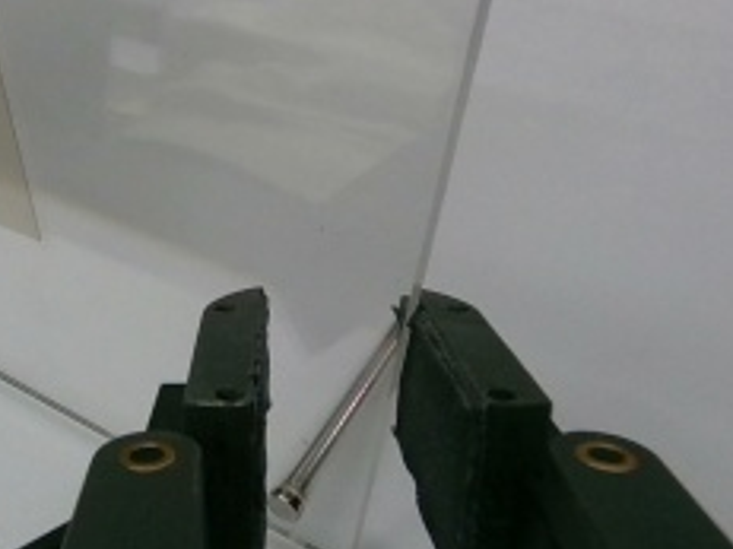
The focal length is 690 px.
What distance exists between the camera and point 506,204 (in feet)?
0.689

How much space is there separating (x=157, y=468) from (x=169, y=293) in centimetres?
12.2

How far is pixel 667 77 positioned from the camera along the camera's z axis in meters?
0.253

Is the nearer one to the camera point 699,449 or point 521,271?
point 699,449

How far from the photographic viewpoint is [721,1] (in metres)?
0.286

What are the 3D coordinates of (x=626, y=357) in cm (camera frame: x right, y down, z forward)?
(6.2, 2.0, 17.6)

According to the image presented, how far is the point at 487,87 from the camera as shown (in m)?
0.248

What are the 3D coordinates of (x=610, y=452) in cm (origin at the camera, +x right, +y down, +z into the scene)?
(2.5, 1.9, 7.6)

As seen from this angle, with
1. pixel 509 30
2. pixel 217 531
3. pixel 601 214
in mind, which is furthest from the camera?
pixel 509 30

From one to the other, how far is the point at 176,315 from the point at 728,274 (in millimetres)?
146

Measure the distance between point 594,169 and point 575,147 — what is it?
0.036 ft

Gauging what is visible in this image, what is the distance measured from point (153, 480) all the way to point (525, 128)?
0.639 feet

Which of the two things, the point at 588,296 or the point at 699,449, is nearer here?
the point at 699,449

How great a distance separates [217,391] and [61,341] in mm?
112

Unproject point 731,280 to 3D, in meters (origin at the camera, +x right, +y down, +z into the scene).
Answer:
(0.094, 0.002, 0.194)

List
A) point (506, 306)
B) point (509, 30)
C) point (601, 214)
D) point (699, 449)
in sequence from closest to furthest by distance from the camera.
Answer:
point (699, 449)
point (506, 306)
point (601, 214)
point (509, 30)

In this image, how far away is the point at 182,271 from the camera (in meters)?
0.190

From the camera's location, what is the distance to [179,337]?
0.174 metres

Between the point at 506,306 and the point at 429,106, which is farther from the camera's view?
the point at 429,106

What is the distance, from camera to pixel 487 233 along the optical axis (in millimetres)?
202

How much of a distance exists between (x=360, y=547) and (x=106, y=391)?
0.235 ft

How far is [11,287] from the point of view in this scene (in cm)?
18.3

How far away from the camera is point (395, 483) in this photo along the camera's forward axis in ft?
0.479
